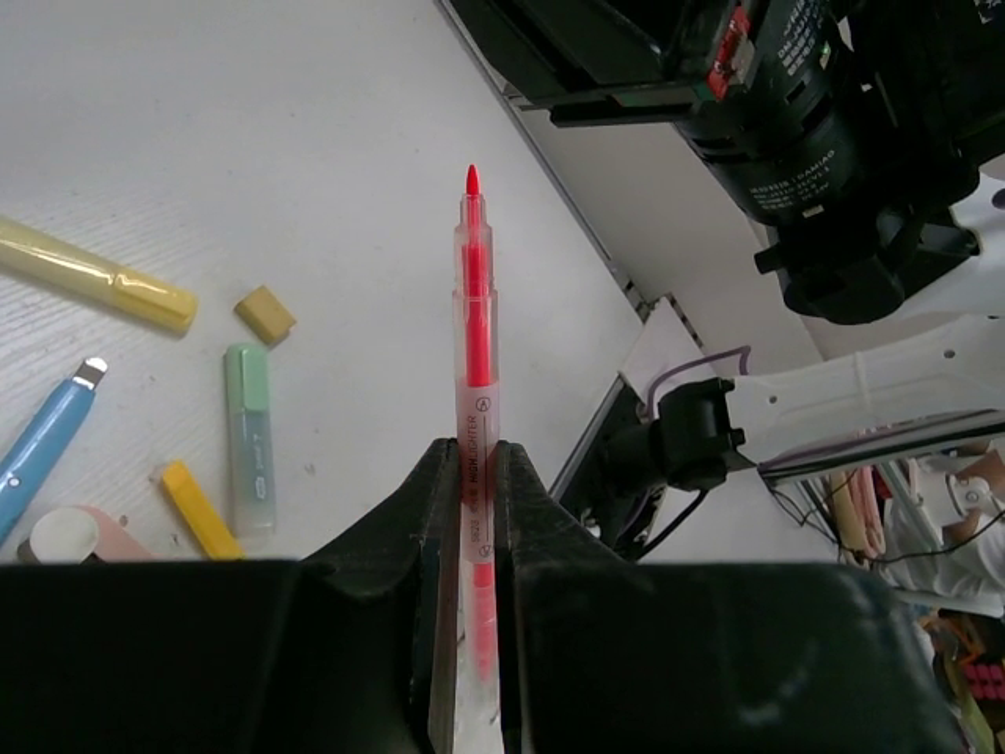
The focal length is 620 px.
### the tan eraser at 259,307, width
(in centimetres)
Maybe 3.5 cm.

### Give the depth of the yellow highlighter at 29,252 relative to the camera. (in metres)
Somewhere near 0.312 m.

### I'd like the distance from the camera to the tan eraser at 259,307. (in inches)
I'd say 15.4 in.

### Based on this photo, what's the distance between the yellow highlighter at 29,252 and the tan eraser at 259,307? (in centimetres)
Somewhere around 12.0 cm.

